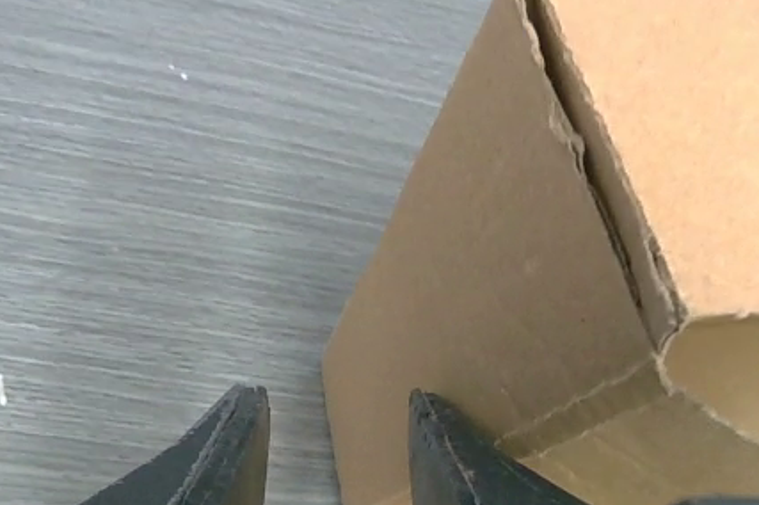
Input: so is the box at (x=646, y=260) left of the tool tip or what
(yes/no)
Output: No.
